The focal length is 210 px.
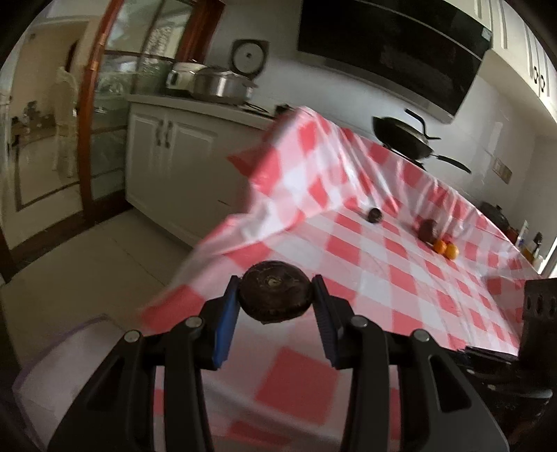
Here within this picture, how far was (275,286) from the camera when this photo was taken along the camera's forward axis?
10.7cm

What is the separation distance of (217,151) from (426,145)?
31.62 inches

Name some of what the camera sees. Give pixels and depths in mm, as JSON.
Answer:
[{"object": "black wok", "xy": [404, 137], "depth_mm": 654}, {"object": "larger dark fruit", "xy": [428, 231], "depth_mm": 472}, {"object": "steel pot", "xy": [223, 85], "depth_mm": 822}, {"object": "small dark fruit", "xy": [374, 215], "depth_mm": 458}, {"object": "red-and-white checked cloth", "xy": [400, 278], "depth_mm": 297}]

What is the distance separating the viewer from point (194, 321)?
0.247 feet

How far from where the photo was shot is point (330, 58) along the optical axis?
2.709 feet

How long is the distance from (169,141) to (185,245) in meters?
0.574

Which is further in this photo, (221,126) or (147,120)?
(147,120)

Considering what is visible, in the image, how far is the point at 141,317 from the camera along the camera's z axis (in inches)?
5.33

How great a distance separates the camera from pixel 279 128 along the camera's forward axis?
27.5 cm

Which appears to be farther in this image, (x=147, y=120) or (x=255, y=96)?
(x=255, y=96)

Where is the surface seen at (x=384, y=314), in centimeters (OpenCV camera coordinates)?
(12.7, 10.0, 22.0)

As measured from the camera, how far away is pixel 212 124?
0.708m

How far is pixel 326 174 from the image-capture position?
0.400 meters

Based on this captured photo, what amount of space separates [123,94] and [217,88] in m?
0.696

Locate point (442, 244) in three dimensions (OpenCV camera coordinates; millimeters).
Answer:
(443, 38, 453)

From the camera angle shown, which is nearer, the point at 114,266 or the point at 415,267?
the point at 415,267

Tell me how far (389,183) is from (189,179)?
2.524 feet

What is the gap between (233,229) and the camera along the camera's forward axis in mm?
238
